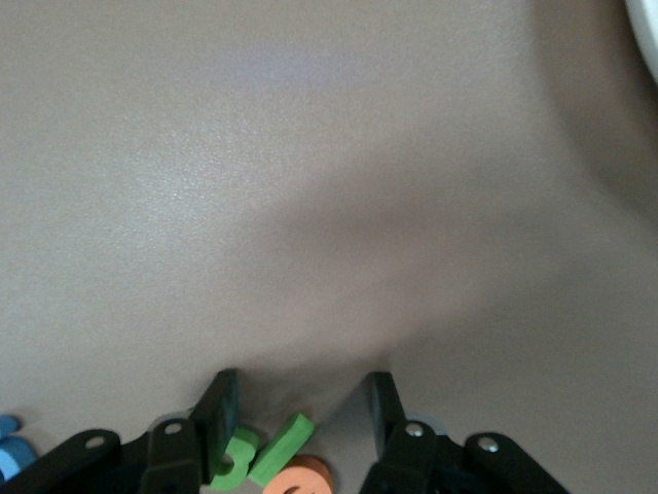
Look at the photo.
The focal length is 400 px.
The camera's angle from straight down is 7°.
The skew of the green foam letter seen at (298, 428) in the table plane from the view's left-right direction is 50°.
